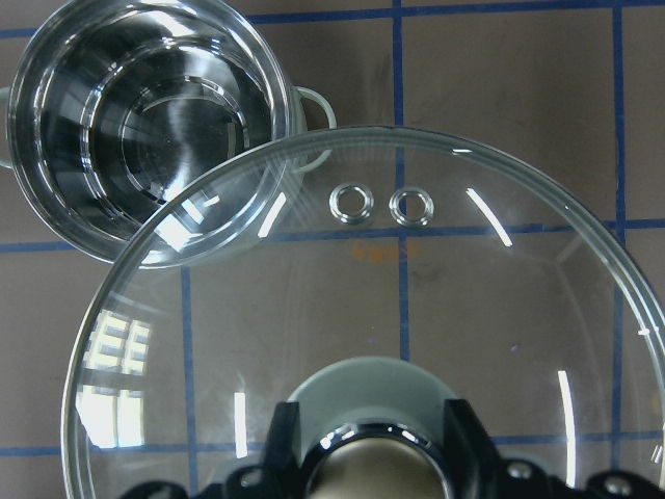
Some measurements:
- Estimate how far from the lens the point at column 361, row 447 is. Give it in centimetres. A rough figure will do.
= 13
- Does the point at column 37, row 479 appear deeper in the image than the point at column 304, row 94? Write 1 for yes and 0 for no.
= 1
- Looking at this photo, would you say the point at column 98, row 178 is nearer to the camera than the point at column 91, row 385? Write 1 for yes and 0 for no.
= 0
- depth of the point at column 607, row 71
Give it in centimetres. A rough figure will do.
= 51
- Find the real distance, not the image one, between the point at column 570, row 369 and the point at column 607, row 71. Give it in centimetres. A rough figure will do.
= 32
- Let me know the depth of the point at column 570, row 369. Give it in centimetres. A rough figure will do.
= 52
